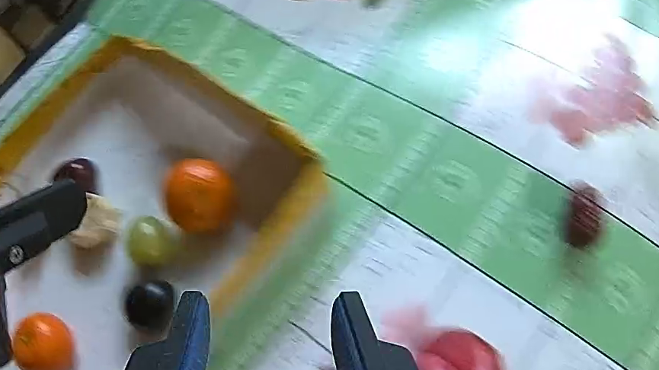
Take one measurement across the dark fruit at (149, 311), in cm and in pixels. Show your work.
Real size ~ 2.4 cm
Edge pixels: (149, 280), (149, 330)
Size in pixels = 330 - 280 = 50 px
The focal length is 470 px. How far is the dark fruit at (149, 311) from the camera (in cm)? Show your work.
Depth = focal length * real size / size in pixels = 470 * 2.4 / 50 = 22.6 cm
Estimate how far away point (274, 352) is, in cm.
20.3
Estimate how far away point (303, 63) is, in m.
0.275
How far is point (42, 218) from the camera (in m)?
0.133
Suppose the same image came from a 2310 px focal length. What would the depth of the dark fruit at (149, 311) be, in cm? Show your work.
Depth = focal length * real size / size in pixels = 2310 * 2.4 / 50 = 110.9 cm
